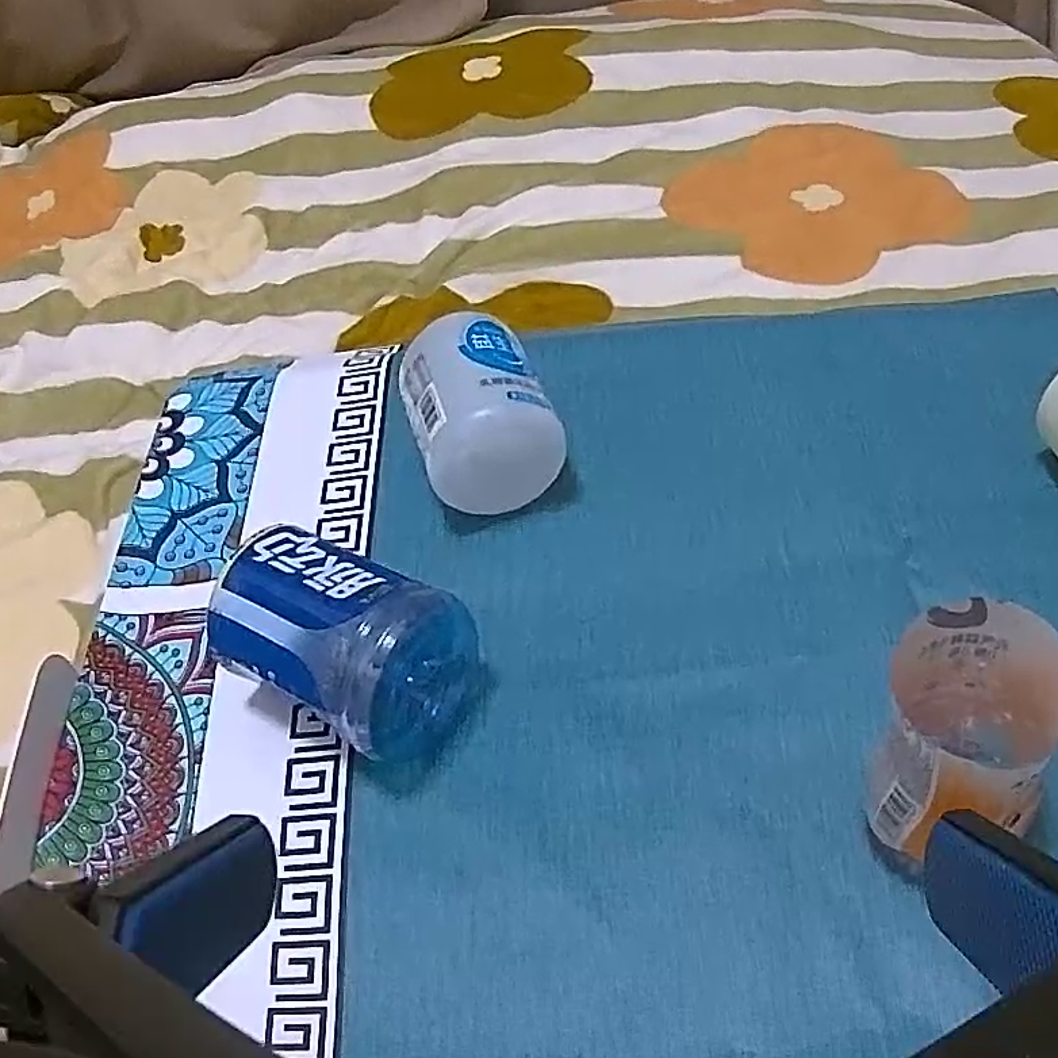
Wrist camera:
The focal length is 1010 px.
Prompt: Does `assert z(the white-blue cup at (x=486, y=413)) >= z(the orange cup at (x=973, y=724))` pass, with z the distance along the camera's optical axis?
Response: yes

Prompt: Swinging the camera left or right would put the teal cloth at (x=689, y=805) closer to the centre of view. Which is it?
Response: right

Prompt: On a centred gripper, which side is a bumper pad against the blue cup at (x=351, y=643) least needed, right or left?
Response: right

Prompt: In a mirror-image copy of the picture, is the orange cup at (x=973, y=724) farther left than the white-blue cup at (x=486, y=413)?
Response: yes

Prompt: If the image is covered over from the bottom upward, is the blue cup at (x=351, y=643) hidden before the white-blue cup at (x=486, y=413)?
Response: yes

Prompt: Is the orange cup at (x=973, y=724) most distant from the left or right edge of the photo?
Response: left

